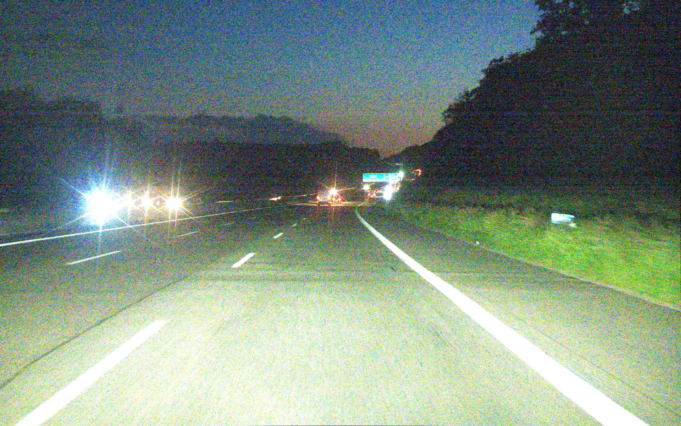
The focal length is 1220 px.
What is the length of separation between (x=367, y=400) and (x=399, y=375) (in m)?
1.32

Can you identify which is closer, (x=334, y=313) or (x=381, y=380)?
(x=381, y=380)

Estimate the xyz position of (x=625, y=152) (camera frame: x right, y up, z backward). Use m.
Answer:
(10.41, 2.04, -44.02)

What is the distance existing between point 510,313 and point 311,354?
508 cm

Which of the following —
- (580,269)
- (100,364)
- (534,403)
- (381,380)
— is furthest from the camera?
(580,269)

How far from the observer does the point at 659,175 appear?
36740 mm

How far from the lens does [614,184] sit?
4264 cm

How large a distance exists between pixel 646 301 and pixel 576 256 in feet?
23.9

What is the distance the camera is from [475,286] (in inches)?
824

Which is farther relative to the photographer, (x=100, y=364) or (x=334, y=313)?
(x=334, y=313)

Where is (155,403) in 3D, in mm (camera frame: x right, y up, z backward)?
(-1333, -1409, -8875)

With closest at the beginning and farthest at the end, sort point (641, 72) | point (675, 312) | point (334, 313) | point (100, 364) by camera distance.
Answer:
1. point (100, 364)
2. point (334, 313)
3. point (675, 312)
4. point (641, 72)

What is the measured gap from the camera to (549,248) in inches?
1165

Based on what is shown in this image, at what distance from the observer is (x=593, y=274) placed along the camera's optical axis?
2350 cm

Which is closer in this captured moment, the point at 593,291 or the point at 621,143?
the point at 593,291

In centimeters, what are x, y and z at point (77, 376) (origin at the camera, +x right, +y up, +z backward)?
(-219, -140, -1020)

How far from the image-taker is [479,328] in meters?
14.3

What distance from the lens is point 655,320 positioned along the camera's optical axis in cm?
1562

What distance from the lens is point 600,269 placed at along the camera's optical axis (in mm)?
22788

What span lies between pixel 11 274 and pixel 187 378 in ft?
42.9

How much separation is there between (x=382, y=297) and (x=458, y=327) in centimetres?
403

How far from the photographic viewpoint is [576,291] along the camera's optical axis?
66.3ft

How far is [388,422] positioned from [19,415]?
257 cm
